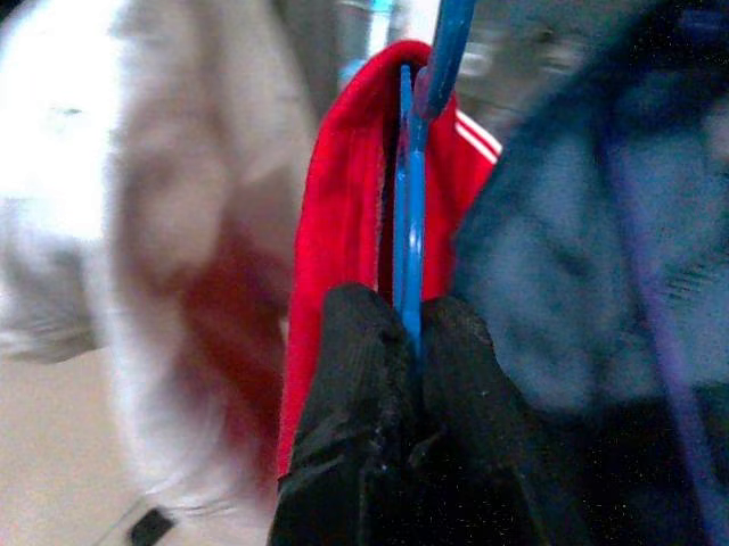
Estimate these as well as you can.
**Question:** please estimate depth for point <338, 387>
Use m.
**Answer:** 0.065

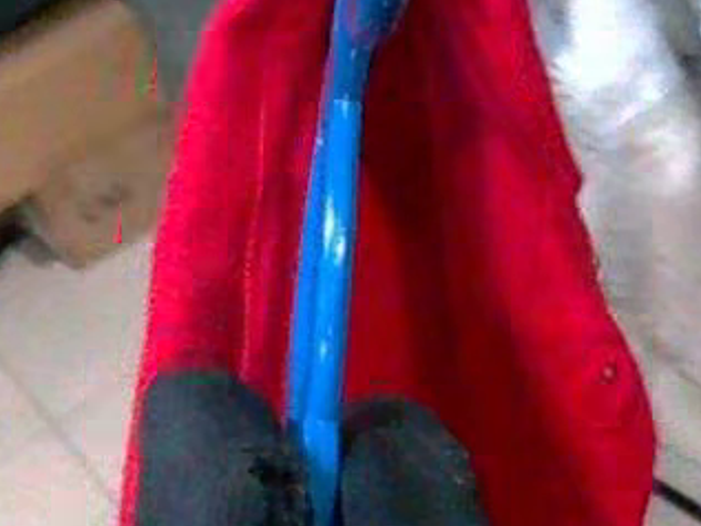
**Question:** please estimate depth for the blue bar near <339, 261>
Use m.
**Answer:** 0.096

